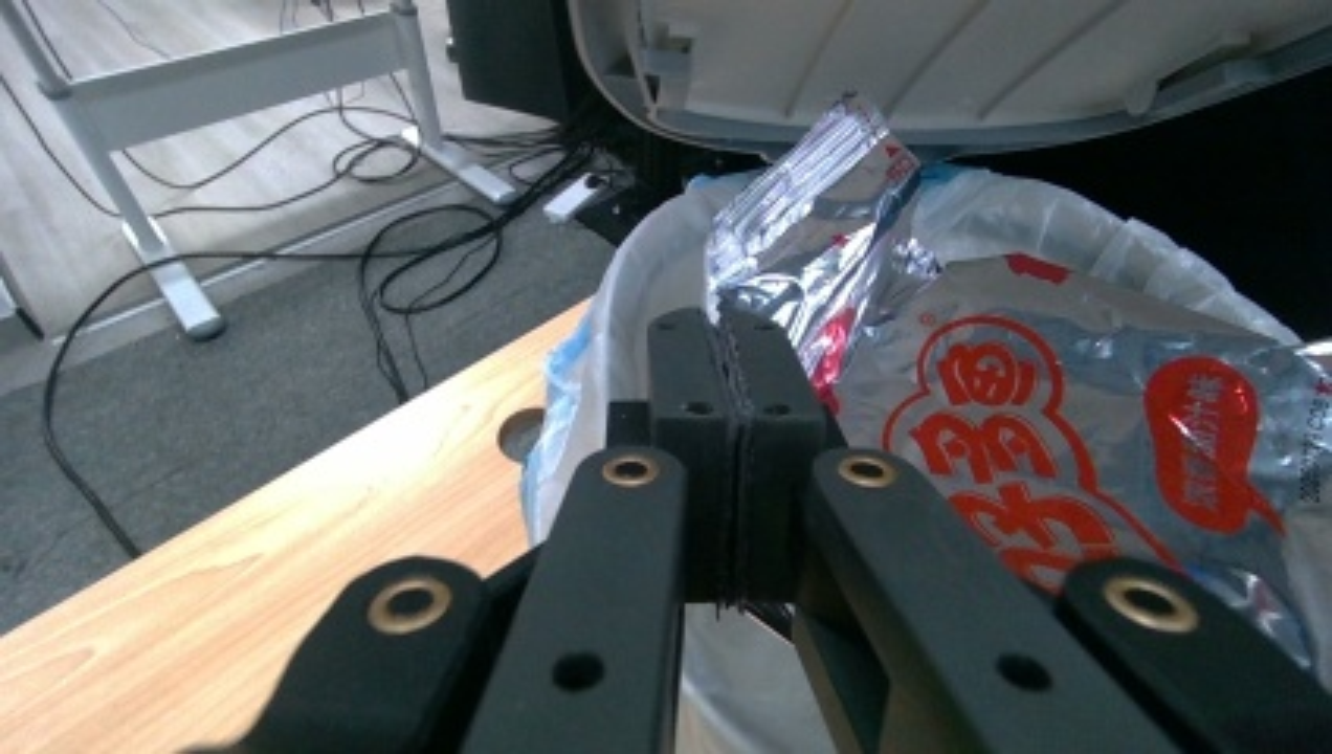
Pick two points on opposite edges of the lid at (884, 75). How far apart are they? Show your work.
Actual size ≈ 18.1 cm
Edge pixels: (592, 75), (1286, 75)
Size in pixels = 1286 - 592 = 694 px
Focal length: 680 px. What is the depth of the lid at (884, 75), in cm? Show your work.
Distance from the camera = focal length * actual size / size in pixels = 680 * 18.1 / 694 = 17.7 cm
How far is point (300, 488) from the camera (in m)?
0.43
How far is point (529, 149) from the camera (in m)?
1.99
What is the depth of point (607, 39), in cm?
16.4
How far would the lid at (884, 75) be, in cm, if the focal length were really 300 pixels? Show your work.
Distance from the camera = focal length * actual size / size in pixels = 300 * 18.1 / 694 = 7.8 cm
